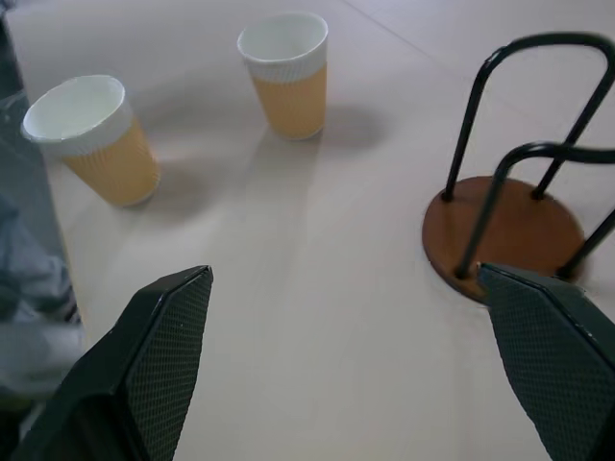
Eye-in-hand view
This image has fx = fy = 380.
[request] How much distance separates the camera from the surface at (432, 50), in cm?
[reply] 41.4 centimetres.
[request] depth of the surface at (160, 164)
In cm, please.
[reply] Depth: 35.3 centimetres.
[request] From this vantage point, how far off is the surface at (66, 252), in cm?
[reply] It's about 31.1 centimetres away.
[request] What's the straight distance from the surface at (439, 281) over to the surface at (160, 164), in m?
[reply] Somewhere around 0.263 metres.
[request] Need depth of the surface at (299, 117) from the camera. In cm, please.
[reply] Estimated at 32.8 centimetres.
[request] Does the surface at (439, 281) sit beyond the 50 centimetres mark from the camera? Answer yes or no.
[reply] no
